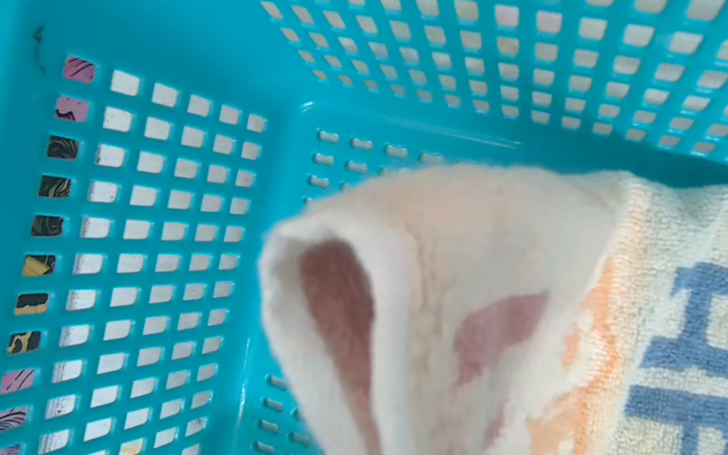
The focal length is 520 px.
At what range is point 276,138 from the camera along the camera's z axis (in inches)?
8.56

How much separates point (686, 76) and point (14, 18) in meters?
0.169

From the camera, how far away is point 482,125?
189 millimetres

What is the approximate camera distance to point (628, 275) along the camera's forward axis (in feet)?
0.514

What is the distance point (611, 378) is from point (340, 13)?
5.27 inches

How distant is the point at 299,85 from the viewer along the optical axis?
20.8cm

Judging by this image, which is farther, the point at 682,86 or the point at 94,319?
the point at 94,319

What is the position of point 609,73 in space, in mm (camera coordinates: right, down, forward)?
(68, -40, 134)

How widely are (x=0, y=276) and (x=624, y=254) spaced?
17.8 cm

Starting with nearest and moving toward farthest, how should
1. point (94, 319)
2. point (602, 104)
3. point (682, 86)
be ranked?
1. point (682, 86)
2. point (602, 104)
3. point (94, 319)

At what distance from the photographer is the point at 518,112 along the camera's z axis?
17.3 cm

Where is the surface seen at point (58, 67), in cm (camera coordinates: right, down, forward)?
(-8.1, -4.1, 15.0)

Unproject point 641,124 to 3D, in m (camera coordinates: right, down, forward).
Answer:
(0.088, -0.030, 0.154)

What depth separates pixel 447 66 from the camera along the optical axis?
6.26 inches

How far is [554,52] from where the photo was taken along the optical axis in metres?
0.134

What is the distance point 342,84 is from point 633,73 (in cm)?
10.5

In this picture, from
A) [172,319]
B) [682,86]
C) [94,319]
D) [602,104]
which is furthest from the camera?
[172,319]

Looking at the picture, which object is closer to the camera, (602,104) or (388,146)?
(602,104)

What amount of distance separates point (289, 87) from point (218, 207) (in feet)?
0.168

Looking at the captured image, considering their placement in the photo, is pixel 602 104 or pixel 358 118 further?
pixel 358 118

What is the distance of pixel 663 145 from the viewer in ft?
0.531

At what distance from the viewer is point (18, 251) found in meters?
0.154

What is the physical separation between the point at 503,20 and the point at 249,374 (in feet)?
0.559
